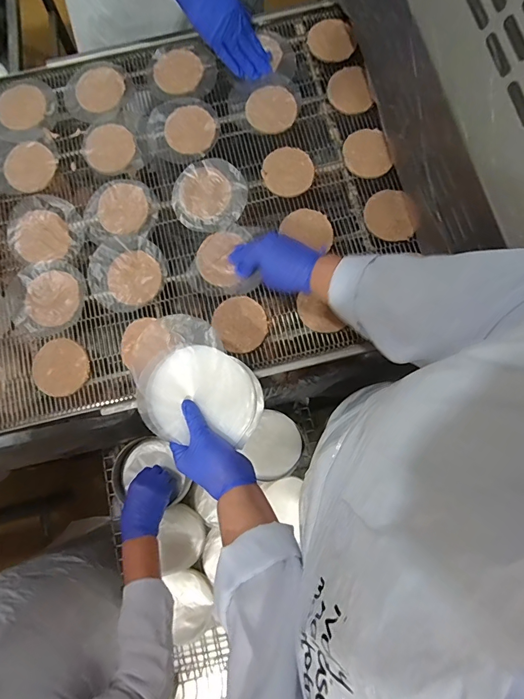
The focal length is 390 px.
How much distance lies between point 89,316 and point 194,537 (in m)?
0.495

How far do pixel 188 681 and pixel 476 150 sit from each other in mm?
1016

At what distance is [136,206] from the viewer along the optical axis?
0.637 m

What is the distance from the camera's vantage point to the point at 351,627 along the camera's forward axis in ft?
0.565

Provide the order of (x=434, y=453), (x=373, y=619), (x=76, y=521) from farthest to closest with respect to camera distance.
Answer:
(x=76, y=521) → (x=434, y=453) → (x=373, y=619)

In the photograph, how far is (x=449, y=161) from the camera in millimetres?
463

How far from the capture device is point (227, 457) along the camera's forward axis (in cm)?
46.8

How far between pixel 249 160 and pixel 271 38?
0.771 ft

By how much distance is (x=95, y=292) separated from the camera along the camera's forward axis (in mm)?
616

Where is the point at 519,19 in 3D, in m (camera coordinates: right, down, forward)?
(0.246, -0.315, 0.376)

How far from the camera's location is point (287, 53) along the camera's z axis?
69.1cm

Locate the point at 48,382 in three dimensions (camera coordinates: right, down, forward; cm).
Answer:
(-32.0, 4.9, 59.1)

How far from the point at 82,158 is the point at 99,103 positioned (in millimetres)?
104

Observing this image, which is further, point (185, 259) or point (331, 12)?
point (331, 12)

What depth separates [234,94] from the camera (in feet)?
2.220

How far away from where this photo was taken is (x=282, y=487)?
0.840 m

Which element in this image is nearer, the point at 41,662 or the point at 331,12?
the point at 41,662

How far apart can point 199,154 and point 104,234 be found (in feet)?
0.674

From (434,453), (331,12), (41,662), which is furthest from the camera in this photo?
(331,12)

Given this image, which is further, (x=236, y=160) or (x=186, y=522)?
(x=186, y=522)

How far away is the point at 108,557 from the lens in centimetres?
89.0

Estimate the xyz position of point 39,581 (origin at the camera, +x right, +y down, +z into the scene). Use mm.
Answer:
(-370, 385, 655)

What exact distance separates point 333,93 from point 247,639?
770 mm
